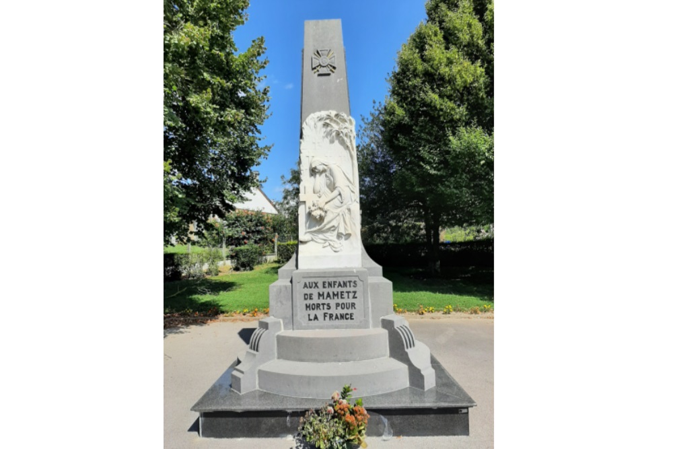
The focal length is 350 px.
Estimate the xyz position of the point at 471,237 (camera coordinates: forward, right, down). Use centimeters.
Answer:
(2342, 910, 91)

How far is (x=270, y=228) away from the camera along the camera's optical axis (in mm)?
24562

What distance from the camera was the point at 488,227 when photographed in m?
16.2

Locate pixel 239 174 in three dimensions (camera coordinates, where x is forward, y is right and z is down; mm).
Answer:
(12758, -3574, -1855)

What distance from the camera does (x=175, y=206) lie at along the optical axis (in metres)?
8.58

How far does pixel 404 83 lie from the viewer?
1415cm

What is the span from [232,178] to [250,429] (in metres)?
9.94

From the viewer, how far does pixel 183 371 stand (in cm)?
615

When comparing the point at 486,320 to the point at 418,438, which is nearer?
the point at 418,438

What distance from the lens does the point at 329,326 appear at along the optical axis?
16.3 feet

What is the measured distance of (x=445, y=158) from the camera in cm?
1316

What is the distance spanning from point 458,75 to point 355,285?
10.9 metres

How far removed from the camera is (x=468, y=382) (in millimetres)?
5406

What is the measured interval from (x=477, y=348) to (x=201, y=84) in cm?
884

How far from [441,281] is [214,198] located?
10.3m

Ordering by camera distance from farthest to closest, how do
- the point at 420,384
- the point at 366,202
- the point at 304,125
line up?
the point at 366,202 > the point at 304,125 > the point at 420,384

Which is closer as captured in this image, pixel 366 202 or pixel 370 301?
pixel 370 301

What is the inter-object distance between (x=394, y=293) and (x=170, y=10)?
418 inches

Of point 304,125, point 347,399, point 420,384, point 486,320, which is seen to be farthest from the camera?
point 486,320

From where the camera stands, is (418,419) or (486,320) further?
(486,320)

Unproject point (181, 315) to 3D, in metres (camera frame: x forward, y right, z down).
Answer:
(10.97, -4.90, 2.87)

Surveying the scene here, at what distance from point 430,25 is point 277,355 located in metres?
14.0

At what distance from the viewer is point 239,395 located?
4.21 metres
